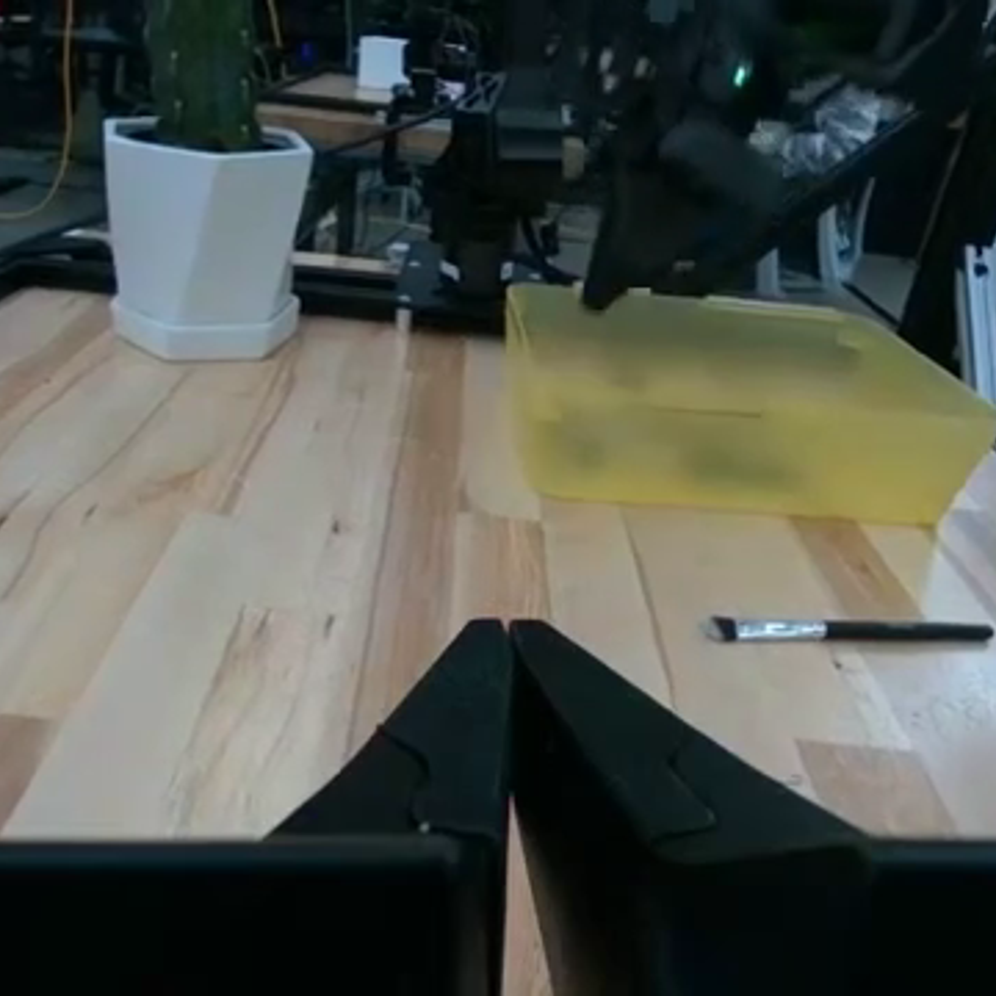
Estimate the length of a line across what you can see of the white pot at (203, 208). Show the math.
True span ≈ 13.4 cm
Opposite edges: (208, 153), (208, 358)
Apparent span = 358 - 153 = 205 px
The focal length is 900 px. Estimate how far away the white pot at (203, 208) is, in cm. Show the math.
Depth = focal length · true span / apparent span = 900 · 13.4 / 205 = 58.8 cm
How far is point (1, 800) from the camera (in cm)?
28.0
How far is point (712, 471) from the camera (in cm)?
48.0
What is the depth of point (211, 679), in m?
0.338
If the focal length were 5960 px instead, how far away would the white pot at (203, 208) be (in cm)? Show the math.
Depth = focal length · true span / apparent span = 5960 · 13.4 / 205 = 389.6 cm
